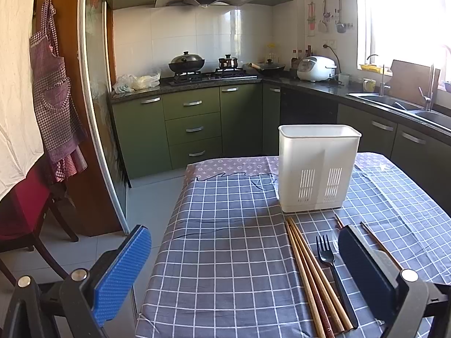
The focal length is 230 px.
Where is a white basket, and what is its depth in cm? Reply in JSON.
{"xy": [316, 155], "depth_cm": 36.9}
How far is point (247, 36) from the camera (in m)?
2.19
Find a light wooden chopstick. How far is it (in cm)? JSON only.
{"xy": [320, 331], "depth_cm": 20.9}
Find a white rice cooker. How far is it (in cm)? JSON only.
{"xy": [314, 68], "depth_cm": 160.9}
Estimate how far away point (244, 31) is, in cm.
215.2
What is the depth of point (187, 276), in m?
0.30
